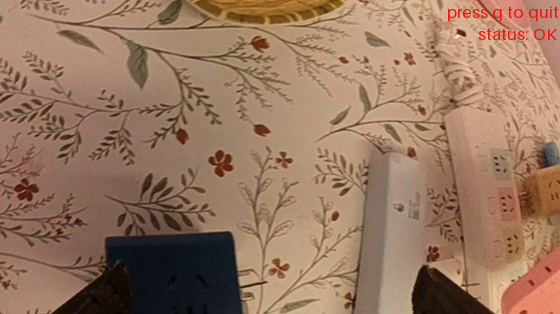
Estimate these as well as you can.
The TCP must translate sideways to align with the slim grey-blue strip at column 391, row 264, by 0.081 m right.
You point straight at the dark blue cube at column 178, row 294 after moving 0.040 m left and 0.037 m down.
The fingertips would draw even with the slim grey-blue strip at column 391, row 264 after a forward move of 0.084 m.
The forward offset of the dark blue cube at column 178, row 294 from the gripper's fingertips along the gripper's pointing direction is 0.023 m.
